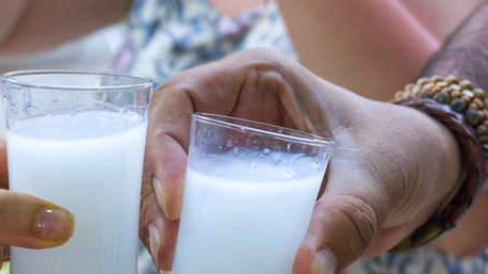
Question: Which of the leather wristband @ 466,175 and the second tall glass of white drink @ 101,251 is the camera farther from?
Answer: leather wristband

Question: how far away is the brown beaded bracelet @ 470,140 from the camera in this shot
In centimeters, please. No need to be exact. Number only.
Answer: 57

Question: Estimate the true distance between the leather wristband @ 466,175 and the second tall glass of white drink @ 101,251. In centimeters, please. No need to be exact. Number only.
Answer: 22

